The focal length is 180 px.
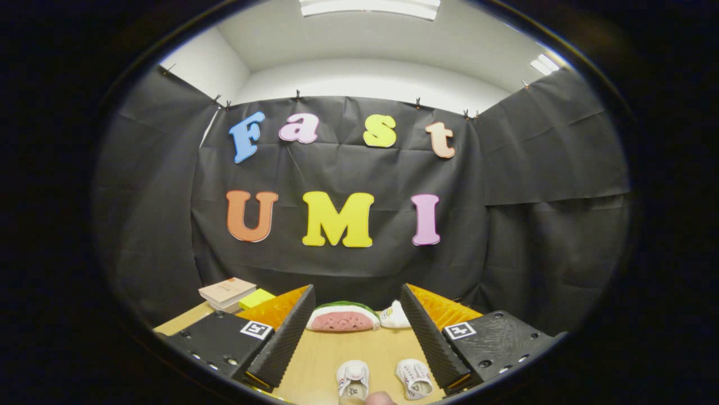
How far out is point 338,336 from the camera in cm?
50.9

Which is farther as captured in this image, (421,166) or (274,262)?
(421,166)

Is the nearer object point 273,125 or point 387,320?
point 387,320

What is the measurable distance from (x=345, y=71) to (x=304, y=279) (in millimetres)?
1696

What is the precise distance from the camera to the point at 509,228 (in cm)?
74.7

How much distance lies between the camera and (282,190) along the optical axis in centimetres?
86.4

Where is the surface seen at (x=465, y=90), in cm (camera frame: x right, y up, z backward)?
(94.4, 123.2, -114.6)

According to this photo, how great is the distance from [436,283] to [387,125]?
3.587 feet

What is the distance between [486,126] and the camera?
0.920m

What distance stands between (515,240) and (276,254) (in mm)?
1259

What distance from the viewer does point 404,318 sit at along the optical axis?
21.37 inches

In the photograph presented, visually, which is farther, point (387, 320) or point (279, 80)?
point (279, 80)

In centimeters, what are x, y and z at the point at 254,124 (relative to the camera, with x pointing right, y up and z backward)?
(-69.6, 59.0, -87.3)

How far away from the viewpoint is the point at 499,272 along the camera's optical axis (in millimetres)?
741

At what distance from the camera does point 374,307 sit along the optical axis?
0.835m

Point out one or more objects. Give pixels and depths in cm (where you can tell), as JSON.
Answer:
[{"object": "watermelon-slice toy", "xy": [341, 318], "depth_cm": 53.6}, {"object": "person", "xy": [380, 399]}, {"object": "wooden table", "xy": [331, 351]}]

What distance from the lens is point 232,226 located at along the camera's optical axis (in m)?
0.800

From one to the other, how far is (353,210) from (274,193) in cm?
42.4
